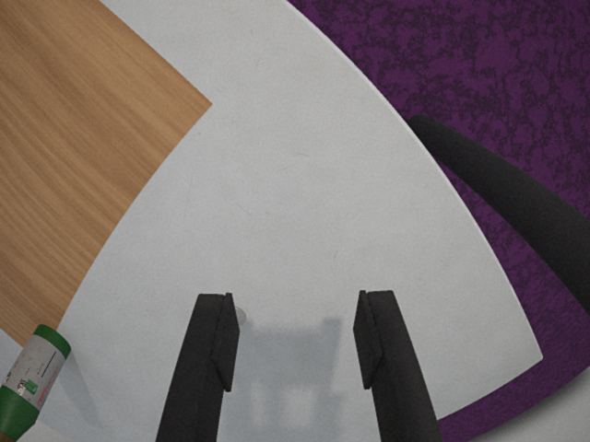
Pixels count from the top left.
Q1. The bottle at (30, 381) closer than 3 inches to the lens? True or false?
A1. False.

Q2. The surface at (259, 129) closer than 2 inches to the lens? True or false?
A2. False.

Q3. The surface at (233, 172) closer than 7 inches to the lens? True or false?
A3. True.

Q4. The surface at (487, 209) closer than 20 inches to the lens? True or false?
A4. False.

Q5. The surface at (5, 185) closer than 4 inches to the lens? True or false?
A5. False.

